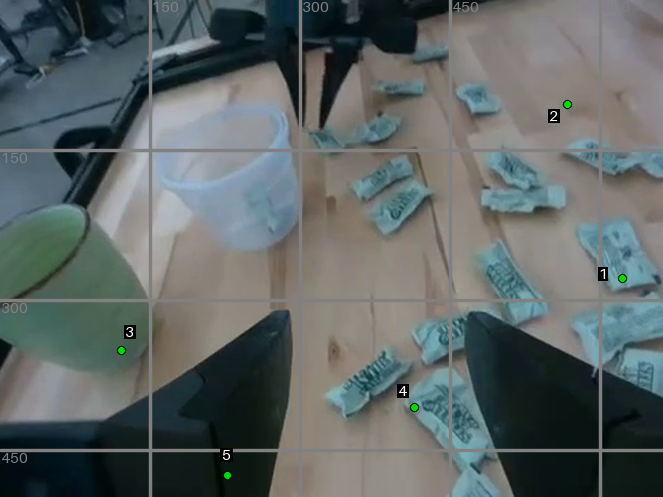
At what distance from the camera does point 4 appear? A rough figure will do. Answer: 244 mm.
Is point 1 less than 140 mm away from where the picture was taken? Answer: No.
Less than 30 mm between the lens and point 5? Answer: No.
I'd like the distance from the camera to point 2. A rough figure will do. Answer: 394 mm.
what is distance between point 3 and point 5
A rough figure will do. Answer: 277 mm.
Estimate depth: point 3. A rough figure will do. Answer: 306 mm.
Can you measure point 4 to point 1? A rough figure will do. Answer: 147 mm.
